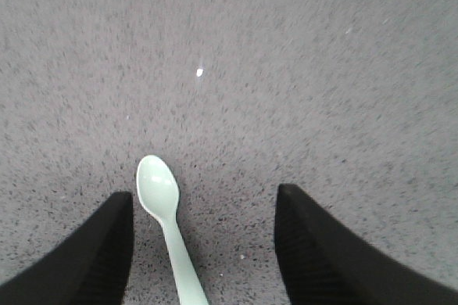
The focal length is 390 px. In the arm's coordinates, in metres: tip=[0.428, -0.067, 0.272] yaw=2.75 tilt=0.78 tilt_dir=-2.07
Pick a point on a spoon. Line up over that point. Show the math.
Spoon: at (157, 184)
Spot straight below the gripper: (167, 253)
Offset right in the image ≈ -0.010 m
Offset up in the image ≈ 0.054 m
Image right, in the arm's axes = (cos(yaw), sin(yaw)) = (cos(2.75), sin(2.75)) = (-0.924, 0.382)
Image up, in the arm's axes = (-sin(yaw), cos(yaw)) = (-0.382, -0.924)
Move = offset right × image right + offset up × image up = -0.010 × (-0.924, 0.382) + 0.054 × (-0.382, -0.924) = (-0.011, -0.054) m
Target = tip + move = (0.428, -0.067) + (-0.011, -0.054) = (0.417, -0.121) m
Distance to move = √((-0.011)² + (-0.054)²) = 0.055 m
Lined up already (within 0.02 m)? 0.055 ≥ 0.02, so no
